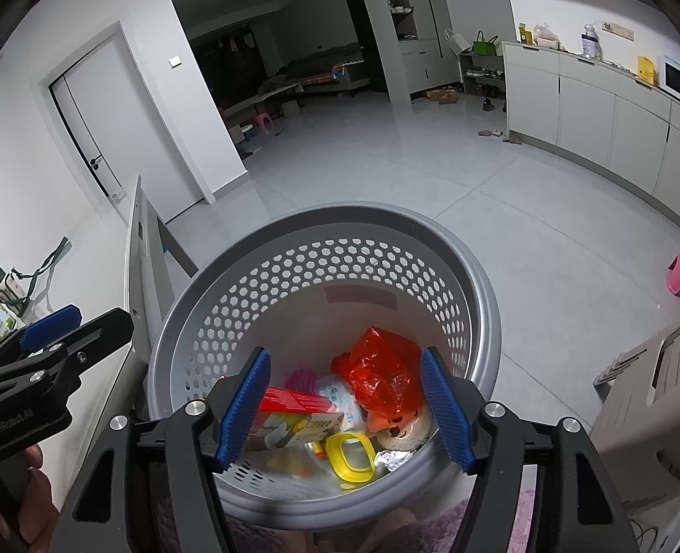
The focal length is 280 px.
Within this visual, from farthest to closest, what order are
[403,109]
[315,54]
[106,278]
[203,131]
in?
[315,54] > [403,109] > [203,131] > [106,278]

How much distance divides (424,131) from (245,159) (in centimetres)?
194.5

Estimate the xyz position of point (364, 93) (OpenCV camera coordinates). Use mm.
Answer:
(380, -2944, 3810)

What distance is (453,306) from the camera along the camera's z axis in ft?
0.653

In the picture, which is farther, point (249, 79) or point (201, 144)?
point (249, 79)

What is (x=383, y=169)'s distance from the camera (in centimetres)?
181.0

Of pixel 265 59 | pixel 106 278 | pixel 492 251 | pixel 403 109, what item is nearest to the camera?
pixel 106 278

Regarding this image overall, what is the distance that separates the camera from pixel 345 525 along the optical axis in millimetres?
87

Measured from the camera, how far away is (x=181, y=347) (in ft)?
0.718

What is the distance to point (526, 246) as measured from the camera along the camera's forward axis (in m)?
1.063

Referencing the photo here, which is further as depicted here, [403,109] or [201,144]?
[403,109]

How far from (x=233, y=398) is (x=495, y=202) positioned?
156.5 cm

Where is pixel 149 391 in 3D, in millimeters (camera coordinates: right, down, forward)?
(-146, 85, 164)

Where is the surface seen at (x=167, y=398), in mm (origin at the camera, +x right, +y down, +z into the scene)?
(-134, 92, 171)

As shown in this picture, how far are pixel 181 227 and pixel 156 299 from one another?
7.066 feet

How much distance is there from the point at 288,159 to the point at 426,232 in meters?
2.498

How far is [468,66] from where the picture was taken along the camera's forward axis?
8.884 feet

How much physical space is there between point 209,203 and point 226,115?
117.62 inches

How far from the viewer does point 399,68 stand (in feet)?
8.535

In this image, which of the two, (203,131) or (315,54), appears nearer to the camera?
(203,131)

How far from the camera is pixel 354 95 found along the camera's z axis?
3896 mm

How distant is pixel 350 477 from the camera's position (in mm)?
282

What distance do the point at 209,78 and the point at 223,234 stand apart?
5.202 m
